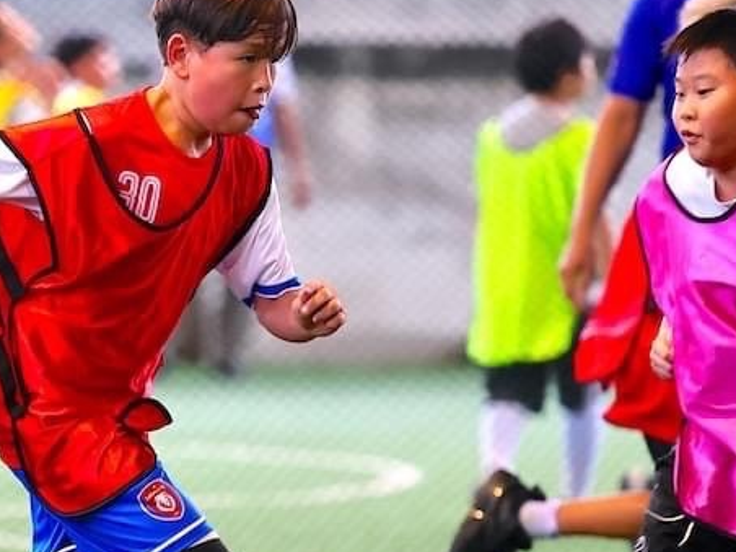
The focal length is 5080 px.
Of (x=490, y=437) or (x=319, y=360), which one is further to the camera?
(x=319, y=360)

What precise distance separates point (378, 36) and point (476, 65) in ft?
2.23

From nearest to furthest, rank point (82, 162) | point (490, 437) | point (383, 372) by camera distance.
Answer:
point (82, 162), point (490, 437), point (383, 372)

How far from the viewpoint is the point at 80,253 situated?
8409 mm

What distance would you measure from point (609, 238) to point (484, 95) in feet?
55.8

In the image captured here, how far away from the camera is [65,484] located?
333 inches

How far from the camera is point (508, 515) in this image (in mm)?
11384

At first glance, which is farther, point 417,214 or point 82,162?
point 417,214

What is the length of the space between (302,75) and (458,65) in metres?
1.04

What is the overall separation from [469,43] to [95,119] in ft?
81.8

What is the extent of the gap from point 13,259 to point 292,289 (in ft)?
1.70

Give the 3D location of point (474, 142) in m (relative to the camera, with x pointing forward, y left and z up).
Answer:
(33.31, -0.70, 0.87)

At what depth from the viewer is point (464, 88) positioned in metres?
33.4

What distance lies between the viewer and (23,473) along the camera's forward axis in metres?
8.61

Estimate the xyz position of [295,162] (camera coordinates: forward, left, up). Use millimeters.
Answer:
(28132, 401, 631)

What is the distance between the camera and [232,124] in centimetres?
836

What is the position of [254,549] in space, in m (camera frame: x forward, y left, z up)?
(17.33, 0.39, -0.93)

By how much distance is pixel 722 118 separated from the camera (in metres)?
8.47

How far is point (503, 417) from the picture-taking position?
53.6ft

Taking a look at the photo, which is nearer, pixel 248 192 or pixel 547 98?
pixel 248 192

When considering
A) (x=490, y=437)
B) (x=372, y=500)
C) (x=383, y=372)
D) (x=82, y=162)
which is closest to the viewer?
(x=82, y=162)

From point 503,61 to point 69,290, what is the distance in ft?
82.2

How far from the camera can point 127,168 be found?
27.5 ft
